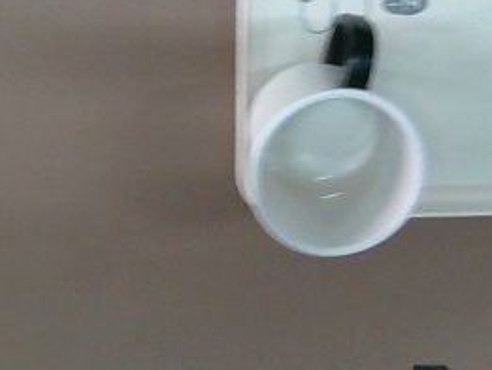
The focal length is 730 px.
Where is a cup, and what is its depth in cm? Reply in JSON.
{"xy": [336, 167], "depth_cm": 47.8}
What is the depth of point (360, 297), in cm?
51.2
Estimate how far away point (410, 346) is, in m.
0.53
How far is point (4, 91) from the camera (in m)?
0.45
